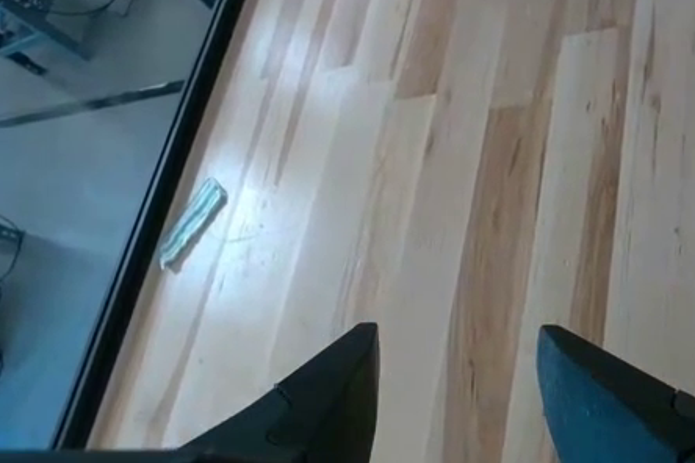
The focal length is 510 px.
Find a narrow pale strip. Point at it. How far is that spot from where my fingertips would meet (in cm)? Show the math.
Where the fingertips would meet: at (467, 353), depth ≈ 11.0 cm
Narrow pale strip: at (193, 226), depth ≈ 45.9 cm
Forward = object depth − fingertip depth = 45.9 − 11.0 = 34.9 cm
Right of the fingertips ≈ -21.6 cm
Down from the fingertips ≈ -5.5 cm
Total distance = √(forward² + right² + down²) = √(34.9² + (-21.6)² + (-5.5)²) = 41.4 cm
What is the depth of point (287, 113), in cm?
45.1
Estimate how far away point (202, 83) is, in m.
0.520
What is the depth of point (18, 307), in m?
2.491
